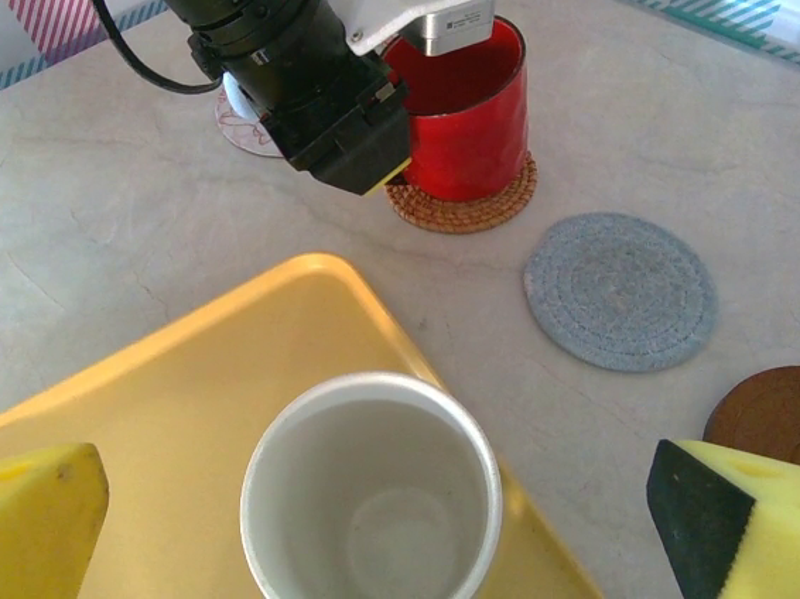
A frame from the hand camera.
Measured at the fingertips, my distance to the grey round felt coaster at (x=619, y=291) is 26.5 cm.
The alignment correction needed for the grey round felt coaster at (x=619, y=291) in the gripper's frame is 14.1 cm right and 8.3 cm down.
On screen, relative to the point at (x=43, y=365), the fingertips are lower.
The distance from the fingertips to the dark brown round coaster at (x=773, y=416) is 25.8 cm.
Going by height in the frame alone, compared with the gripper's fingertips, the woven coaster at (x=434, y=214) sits higher.
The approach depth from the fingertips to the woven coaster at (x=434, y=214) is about 28.0 cm.
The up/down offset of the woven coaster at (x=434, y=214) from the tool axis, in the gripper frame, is 6.3 cm down.
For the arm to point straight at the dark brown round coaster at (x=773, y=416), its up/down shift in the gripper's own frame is 10.9 cm down.
